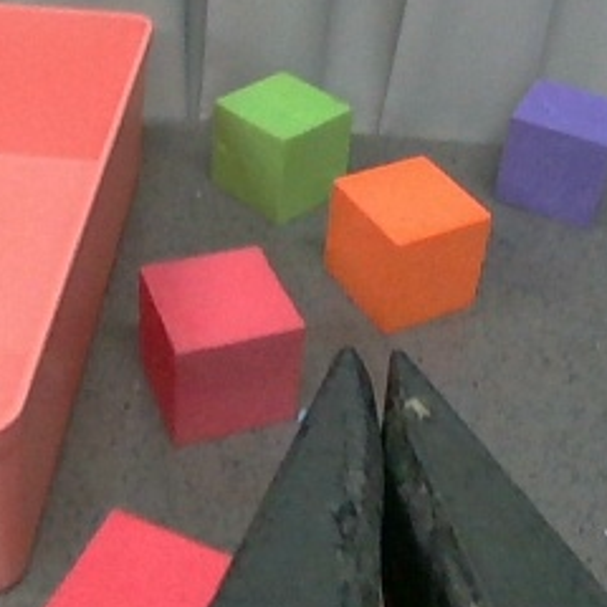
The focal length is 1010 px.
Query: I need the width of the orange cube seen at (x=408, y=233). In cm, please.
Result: about 9.3 centimetres
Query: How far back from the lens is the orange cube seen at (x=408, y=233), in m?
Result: about 0.502 metres
